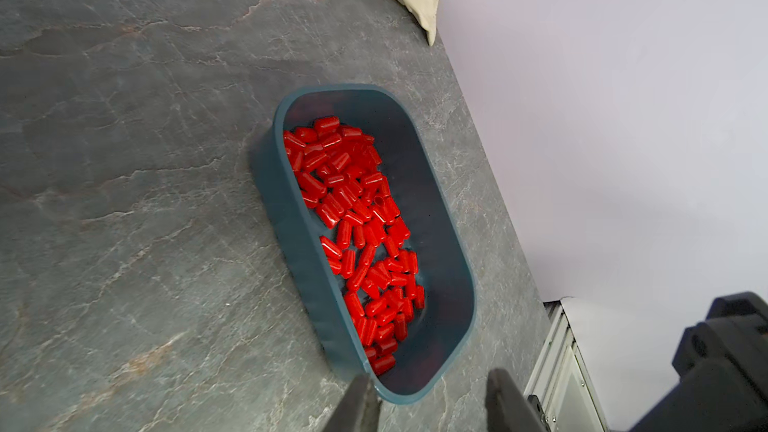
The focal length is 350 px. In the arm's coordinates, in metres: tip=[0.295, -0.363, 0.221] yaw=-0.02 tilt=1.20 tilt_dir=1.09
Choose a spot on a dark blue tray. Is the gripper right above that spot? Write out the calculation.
Dark blue tray: pixel (364, 104)
Going straight down, the gripper lands at: (173, 402)
Gap right in the image ≈ 0.072 m
Gap up in the image ≈ 0.238 m
Image right, in the arm's axes = (cos(yaw), sin(yaw)) = (cos(-0.02), sin(-0.02)) = (1.000, -0.020)
Image up, in the arm's axes = (-sin(yaw), cos(yaw)) = (0.020, 1.000)
Move = gap right × image right + gap up × image up = 0.072 × (1.000, -0.020) + 0.238 × (0.020, 1.000) = (0.077, 0.237) m
Goal = tip + move = (0.295, -0.363) + (0.077, 0.237) = (0.372, -0.126) m
Distance to move = √(0.077² + 0.237²) = 0.249 m
Lined up (within 0.02 m)? 0.249 ≥ 0.02, so no
